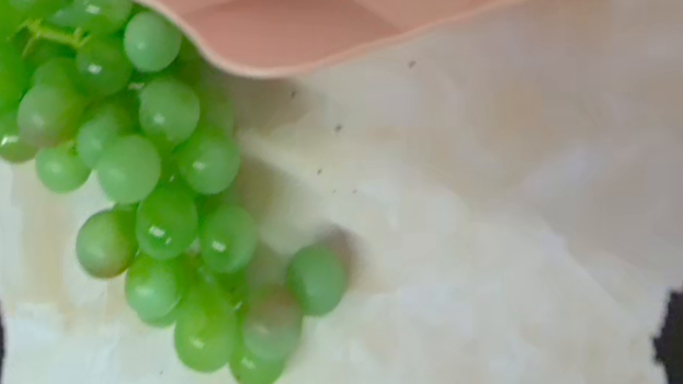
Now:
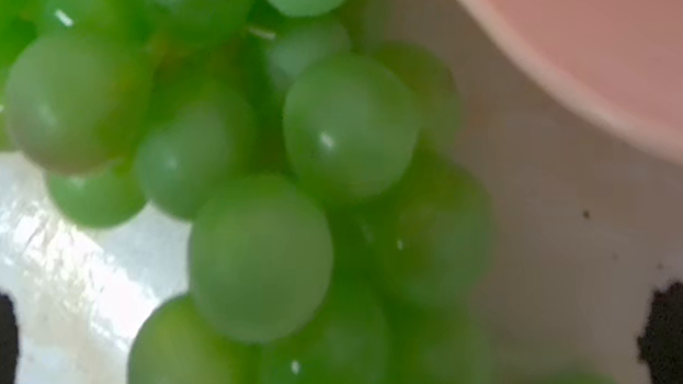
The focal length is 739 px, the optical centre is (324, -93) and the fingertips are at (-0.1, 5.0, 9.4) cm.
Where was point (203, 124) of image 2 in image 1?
[106, 120]
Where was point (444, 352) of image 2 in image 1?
[223, 217]
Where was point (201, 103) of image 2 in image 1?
[106, 112]
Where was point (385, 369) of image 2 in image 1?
[196, 227]
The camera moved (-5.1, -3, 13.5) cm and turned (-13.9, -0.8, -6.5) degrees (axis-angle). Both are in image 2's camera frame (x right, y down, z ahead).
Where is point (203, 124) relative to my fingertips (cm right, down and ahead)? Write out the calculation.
Same point in image 1: (106, 120)
Lens distortion: small
Corrected for the turn = (106, 120) rotated by (13.9, 0.8, 6.5) degrees = (113, -89)
Parallax in y = -89 - 124 = -213 px
Pixels from centre = -89 - (-93) = 4 px
Depth = (focal length * move down - pixels from centre * move ahead) / parallax = (739 * (-3) - 4 * 13.5) / (-213) = (-2217 - 54) / (-213) = -2271 / (-213) = 10.7 cm
Right of the camera: about -1.8 cm
Down from the camera: about 2.9 cm
Offset = (right, down, depth) - fingertips = (-1.8, 2.9, 10.7) - (-0.1, 5.0, 9.4) = (-1.7, -2.1, 1.3) cm
Is that point where the fingertips would close? no
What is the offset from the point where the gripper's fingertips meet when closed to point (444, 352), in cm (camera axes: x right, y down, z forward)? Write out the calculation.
Same point in image 1: (223, 217)
Lens distortion: small
Corrected for the turn = (223, 217) rotated by (13.9, 0.8, 6.5) degrees = (217, 10)
Parallax in y = 10 - 352 = -342 px
Pixels from centre = 10 - (-93) = 103 px
Depth = (focal length * move down - pixels from centre * move ahead) / parallax = (739 * (-3) - 103 * 13.5) / (-342) = (-2217 - 1390.5) / (-342) = -3607.5 / (-342) = 10.5 cm
Right of the camera: about 1.7 cm
Down from the camera: about 5.9 cm
Offset = (right, down, depth) - fingertips = (1.7, 5.9, 10.5) - (-0.1, 5.0, 9.4) = (1.8, 0.9, 1.1) cm
Is that point where the fingertips would close? maybe
